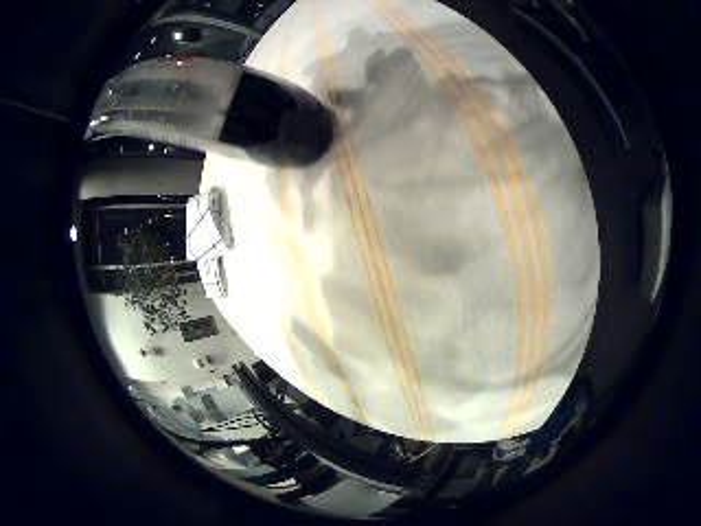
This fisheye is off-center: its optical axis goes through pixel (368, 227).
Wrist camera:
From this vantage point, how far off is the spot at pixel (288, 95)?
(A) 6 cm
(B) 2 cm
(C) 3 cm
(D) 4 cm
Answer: A
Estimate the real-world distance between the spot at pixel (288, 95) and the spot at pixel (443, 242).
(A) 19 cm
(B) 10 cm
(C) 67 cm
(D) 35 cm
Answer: B
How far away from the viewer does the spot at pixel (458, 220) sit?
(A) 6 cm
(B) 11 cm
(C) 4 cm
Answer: A
